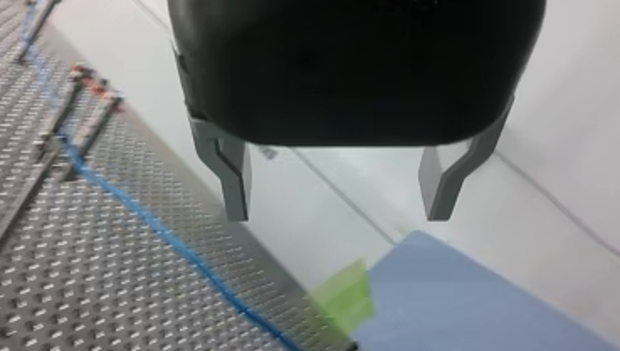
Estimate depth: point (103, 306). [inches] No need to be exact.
15 inches.
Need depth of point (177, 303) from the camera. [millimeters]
458 millimeters.
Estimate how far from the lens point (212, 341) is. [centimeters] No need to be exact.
45 centimeters.
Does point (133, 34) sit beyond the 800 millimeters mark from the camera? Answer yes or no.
Yes.
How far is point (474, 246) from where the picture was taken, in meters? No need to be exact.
1.19 meters.
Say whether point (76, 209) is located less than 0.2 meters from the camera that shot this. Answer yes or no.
No.
